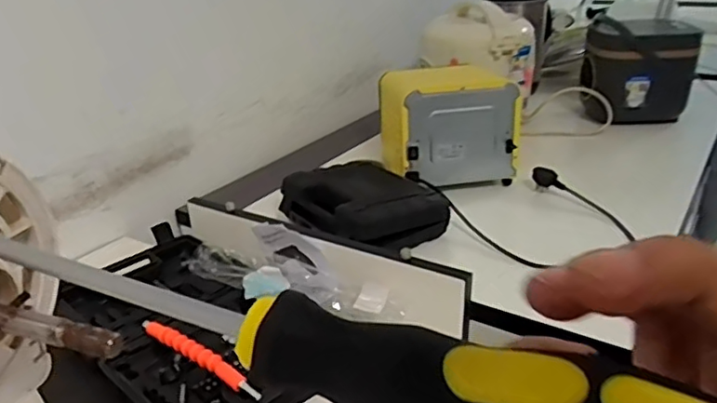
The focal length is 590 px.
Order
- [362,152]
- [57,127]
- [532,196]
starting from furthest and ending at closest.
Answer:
[362,152]
[532,196]
[57,127]

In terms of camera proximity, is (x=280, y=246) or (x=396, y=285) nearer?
(x=396, y=285)

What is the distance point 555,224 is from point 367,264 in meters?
0.413

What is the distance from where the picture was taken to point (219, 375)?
52.3 centimetres

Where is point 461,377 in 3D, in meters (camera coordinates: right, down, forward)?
(0.019, 0.032, 0.107)

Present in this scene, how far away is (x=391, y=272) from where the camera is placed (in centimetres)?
61.8

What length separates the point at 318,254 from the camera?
2.224 ft

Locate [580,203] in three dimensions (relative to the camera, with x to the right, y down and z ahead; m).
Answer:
(0.336, 0.003, 0.897)

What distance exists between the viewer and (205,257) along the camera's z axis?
677 mm

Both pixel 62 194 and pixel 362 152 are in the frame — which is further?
pixel 362 152

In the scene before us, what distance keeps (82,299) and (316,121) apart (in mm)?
651

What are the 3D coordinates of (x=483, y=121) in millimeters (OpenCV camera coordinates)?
(191, -122, 913)

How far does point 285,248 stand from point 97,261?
33.1cm

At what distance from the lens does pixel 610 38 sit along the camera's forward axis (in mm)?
1178

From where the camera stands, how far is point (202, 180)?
1.008m

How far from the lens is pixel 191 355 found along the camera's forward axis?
0.547 m

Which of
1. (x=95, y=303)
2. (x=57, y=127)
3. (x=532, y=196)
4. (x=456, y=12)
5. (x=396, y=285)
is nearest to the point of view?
(x=396, y=285)

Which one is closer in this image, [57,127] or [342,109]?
[57,127]

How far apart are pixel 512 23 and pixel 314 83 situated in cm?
40.1

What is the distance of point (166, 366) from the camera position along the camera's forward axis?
0.562 metres

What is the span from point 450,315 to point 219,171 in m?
0.586

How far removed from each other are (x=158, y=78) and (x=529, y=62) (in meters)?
0.717

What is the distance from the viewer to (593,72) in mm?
1202
